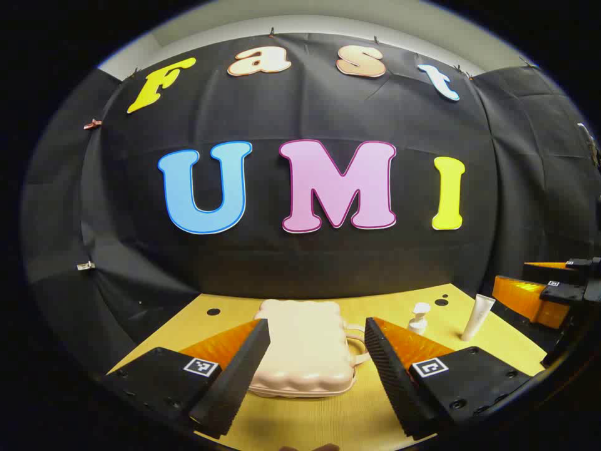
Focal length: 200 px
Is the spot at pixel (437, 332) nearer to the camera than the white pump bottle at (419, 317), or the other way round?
The white pump bottle at (419, 317)

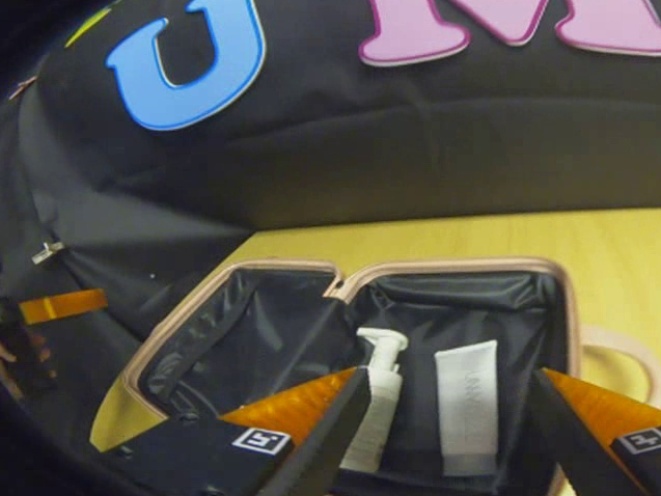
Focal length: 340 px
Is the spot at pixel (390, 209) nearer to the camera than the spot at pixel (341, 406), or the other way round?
The spot at pixel (341, 406)

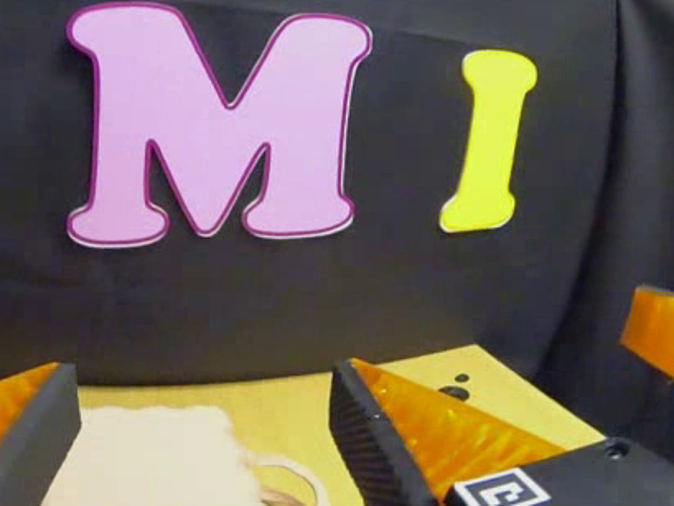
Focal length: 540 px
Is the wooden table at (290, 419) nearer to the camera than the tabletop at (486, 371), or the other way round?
The wooden table

